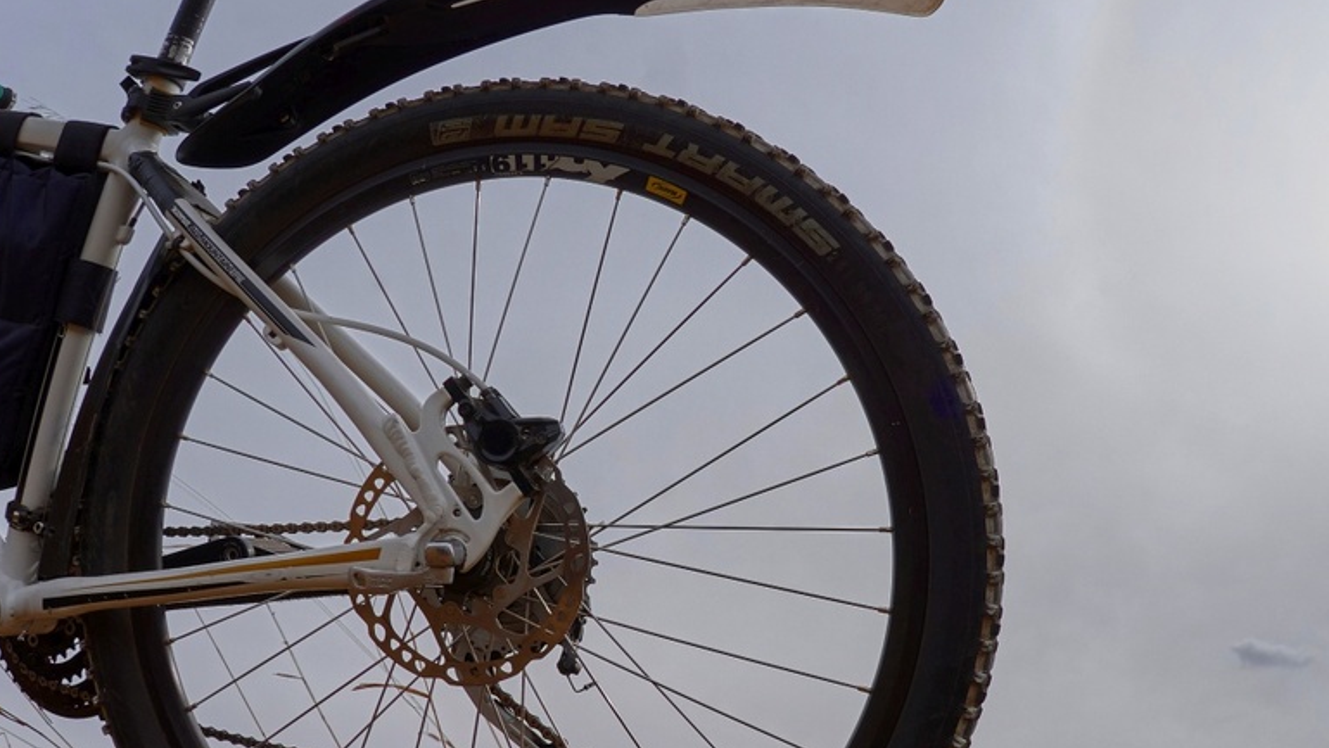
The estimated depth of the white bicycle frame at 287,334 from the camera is 1.49m.
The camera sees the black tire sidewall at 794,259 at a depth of 1.38m.
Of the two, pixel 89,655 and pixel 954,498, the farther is pixel 89,655.
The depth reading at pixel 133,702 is 1.58m.
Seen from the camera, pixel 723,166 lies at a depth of 1.39m.
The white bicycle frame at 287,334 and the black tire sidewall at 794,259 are 0.45m apart.
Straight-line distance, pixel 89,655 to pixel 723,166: 0.76m.
